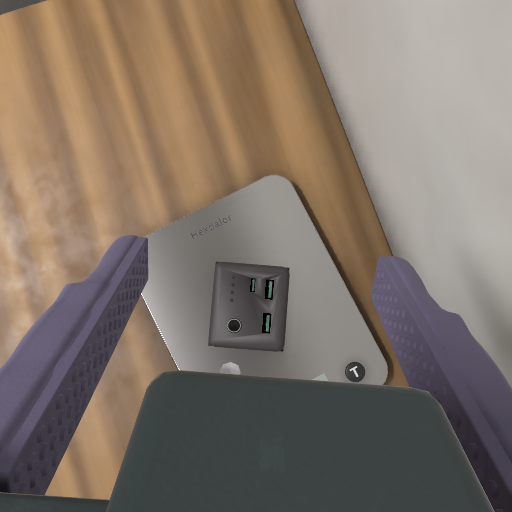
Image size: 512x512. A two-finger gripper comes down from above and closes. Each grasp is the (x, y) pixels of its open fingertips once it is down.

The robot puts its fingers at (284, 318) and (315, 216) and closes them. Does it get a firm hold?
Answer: No

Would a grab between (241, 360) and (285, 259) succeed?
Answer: Yes

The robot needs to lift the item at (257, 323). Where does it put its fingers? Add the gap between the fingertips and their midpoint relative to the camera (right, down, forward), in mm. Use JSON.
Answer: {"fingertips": [[197, 302], [300, 310]], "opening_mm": 73, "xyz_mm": [-5, 36, 333]}

